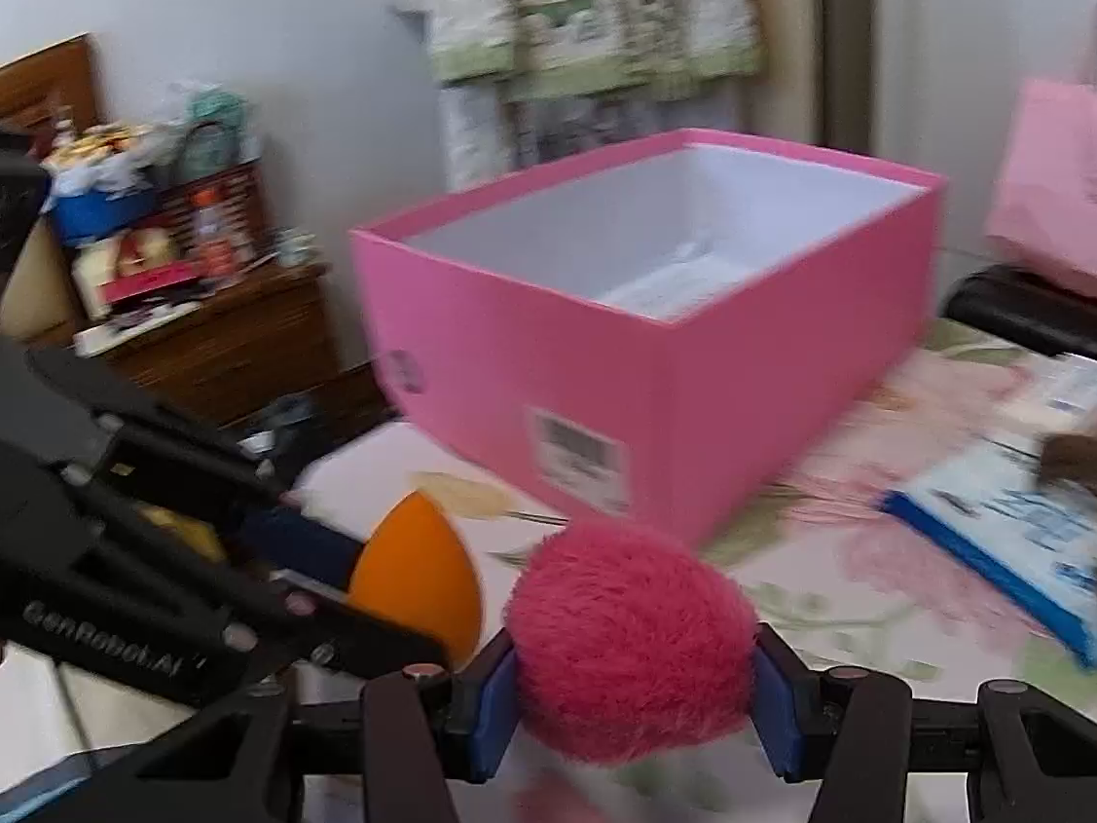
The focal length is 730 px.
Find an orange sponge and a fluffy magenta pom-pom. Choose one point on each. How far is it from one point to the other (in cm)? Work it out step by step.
Orange sponge: pixel (417, 579), depth ≈ 19.2 cm
Fluffy magenta pom-pom: pixel (633, 640), depth ≈ 12.9 cm
Offset in the image plane ≈ 5.9 cm
Depth offset = 19.2 - 12.9 = 6.3 cm
Total distance = sqrt(offset in the image plane^2 + depth offset^2) = sqrt(5.9^2 + 6.3^2) = 8.6 cm
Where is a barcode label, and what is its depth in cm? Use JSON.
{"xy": [579, 460], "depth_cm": 28.7}
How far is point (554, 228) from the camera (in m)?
0.444
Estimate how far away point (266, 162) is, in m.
1.292
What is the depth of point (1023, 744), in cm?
7.1
